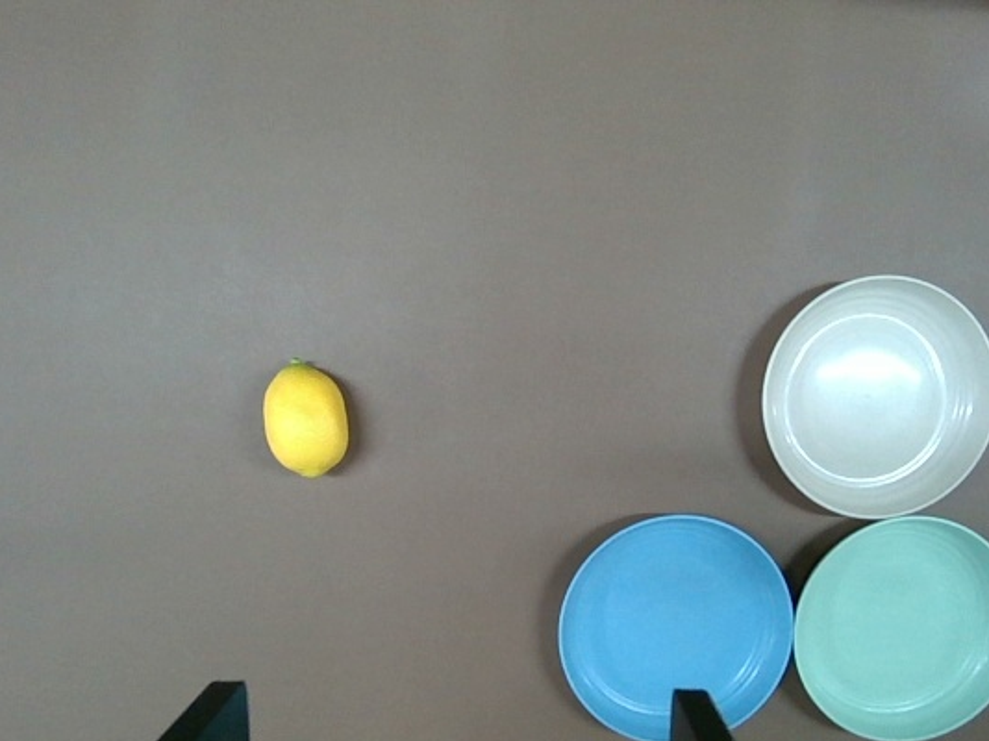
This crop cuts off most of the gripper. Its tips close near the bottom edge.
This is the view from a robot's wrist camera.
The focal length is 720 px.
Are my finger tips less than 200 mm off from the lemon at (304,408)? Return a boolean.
False
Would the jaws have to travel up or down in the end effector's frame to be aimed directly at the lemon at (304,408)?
Up
